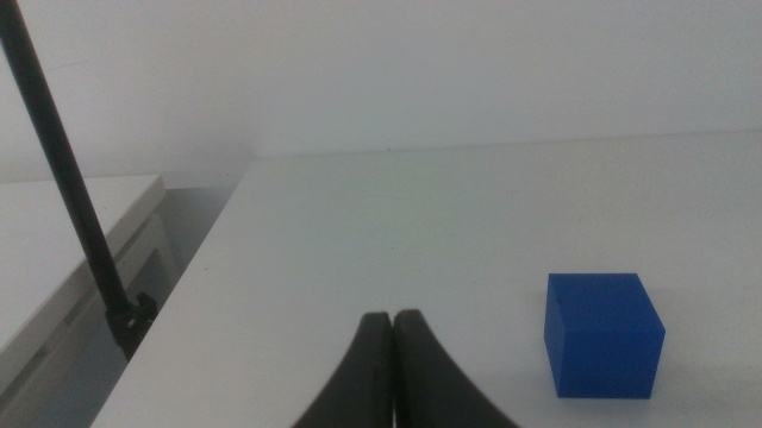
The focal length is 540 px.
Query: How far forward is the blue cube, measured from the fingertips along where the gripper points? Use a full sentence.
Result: Along the gripper's pointing direction, the blue cube lies ahead of the fingertips by 139 mm.
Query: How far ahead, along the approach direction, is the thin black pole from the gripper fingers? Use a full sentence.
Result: Along where the gripper points, the separation between its tips and the thin black pole is 288 mm.
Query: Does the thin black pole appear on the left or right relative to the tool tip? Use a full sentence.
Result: In the photo, the thin black pole is found to the left of the gripper.
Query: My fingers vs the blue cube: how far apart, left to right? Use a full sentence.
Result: The TCP must translate sideways to align with the blue cube, by 112 mm to the right.
